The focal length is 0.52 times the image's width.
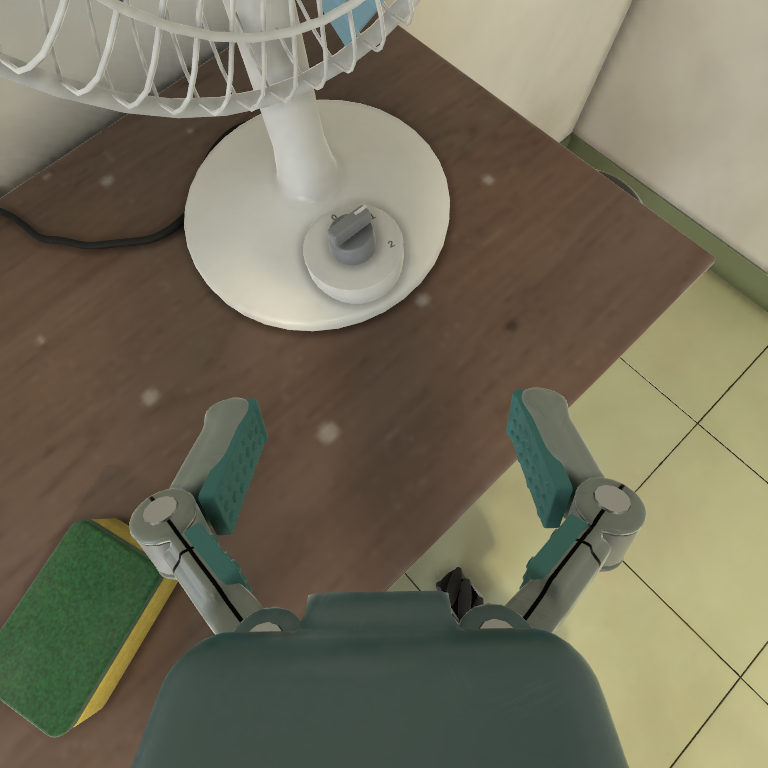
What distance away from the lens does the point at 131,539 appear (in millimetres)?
255

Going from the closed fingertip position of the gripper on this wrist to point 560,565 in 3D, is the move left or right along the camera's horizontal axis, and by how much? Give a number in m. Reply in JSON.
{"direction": "right", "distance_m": 0.031}

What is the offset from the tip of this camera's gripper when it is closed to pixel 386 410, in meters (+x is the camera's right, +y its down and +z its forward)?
(0.001, 0.010, 0.171)

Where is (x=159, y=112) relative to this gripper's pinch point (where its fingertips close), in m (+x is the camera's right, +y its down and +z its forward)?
(-0.095, -0.123, 0.056)

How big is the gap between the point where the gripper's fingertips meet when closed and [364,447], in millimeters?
169

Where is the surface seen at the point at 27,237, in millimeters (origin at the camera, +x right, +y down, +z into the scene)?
(-295, -121, 344)

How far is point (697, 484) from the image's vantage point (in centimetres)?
102.8

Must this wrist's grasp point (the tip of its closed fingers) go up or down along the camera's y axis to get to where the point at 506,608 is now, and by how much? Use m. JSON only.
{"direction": "down", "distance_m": 0.028}

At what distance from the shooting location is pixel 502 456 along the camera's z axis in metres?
0.280

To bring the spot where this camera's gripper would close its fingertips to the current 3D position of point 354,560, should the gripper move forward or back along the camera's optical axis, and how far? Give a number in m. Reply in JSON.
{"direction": "forward", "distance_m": 0.145}

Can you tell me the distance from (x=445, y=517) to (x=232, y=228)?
256 mm

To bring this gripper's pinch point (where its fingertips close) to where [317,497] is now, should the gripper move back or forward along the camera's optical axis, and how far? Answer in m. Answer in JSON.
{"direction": "forward", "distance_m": 0.157}

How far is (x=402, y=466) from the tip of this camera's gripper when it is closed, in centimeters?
16.8

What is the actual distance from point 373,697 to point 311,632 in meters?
0.013

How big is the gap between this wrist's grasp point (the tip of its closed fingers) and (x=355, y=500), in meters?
0.171

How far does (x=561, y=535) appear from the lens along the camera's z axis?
78mm

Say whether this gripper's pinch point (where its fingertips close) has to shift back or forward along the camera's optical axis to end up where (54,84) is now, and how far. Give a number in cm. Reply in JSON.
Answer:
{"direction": "forward", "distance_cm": 3.0}

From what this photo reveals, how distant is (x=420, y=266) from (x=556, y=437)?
230mm

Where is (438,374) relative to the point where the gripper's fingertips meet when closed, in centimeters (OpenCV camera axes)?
(3.9, -1.5, 17.7)

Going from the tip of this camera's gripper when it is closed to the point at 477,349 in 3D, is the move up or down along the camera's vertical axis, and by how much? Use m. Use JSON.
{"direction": "up", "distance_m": 0.033}
